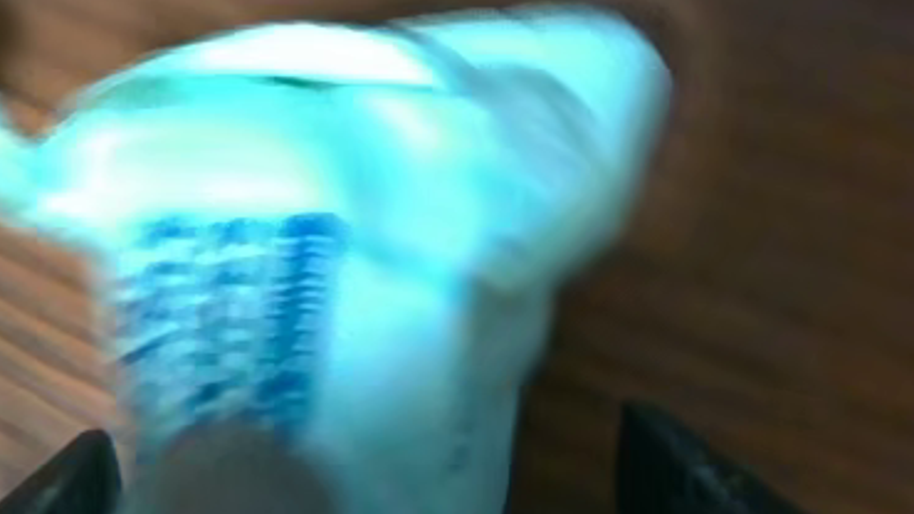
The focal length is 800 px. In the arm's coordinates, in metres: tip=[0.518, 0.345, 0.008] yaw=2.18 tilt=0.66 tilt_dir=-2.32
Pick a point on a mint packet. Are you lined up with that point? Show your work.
Mint packet: pixel (354, 223)
Spot straight below the gripper: (344, 488)
Error right in the picture ≈ 0.005 m
Error up in the picture ≈ 0.027 m
Picture right, in the arm's axes = (cos(yaw), sin(yaw)) = (cos(2.18), sin(2.18)) = (-0.572, 0.820)
Picture up, in the arm's axes = (-sin(yaw), cos(yaw)) = (-0.820, -0.572)
Move = error right · picture right + error up · picture up = 0.005 · (-0.572, 0.820) + 0.027 · (-0.820, -0.572) = (-0.025, -0.011) m
Goal = tip + move = (0.518, 0.345) + (-0.025, -0.011) = (0.493, 0.334) m
Distance to move = √((-0.025)² + (-0.011)²) = 0.027 m
Lined up (within 0.02 m)? 0.027 ≥ 0.02, so no
